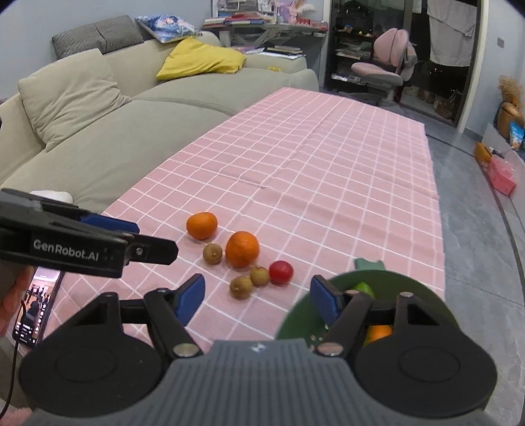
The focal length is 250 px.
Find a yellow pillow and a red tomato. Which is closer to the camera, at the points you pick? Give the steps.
Yellow pillow: at (192, 56), depth ~ 108.9 cm
Red tomato: at (281, 271), depth ~ 29.0 cm
Compare the depths: 29.0 < 108.9
Closer: red tomato
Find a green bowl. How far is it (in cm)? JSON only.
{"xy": [303, 321], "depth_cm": 21.6}
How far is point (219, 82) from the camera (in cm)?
95.6
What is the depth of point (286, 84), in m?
1.068
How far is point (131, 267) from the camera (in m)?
0.312
